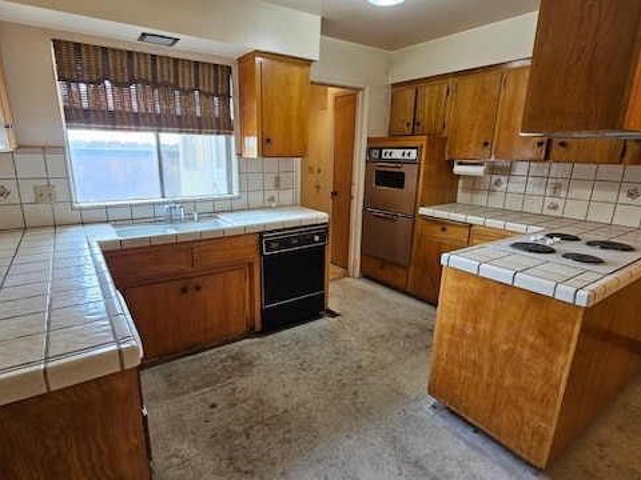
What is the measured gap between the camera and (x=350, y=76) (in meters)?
3.41

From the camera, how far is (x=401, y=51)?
356 centimetres

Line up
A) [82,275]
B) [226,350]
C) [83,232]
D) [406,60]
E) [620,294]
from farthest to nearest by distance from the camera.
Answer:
1. [406,60]
2. [226,350]
3. [83,232]
4. [620,294]
5. [82,275]

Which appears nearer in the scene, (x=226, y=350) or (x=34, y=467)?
(x=34, y=467)

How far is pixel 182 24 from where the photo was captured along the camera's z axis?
2.08m

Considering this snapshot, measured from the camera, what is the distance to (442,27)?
2.98 meters

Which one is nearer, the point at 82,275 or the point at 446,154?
the point at 82,275

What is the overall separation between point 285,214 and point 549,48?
1.87m

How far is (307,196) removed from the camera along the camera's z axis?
467 centimetres

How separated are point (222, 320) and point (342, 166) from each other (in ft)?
7.53

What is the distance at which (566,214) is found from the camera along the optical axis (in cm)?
294

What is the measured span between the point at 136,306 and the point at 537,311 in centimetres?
211

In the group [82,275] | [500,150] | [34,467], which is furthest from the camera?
[500,150]

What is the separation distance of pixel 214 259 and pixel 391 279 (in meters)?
2.00

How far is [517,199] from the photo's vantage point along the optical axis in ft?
10.6

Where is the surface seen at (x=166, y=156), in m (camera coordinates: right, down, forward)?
(-1.18, -0.63, 2.61)

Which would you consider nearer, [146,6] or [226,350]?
[146,6]

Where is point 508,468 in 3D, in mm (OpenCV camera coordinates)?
(845, 1042, 1666)

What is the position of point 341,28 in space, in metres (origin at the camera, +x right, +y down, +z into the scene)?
(0.16, -1.76, 2.96)

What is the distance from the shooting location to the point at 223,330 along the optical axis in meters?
2.51

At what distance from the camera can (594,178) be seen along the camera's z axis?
2771 millimetres

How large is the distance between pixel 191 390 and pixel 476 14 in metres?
3.26

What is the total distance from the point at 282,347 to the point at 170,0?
2.33 m
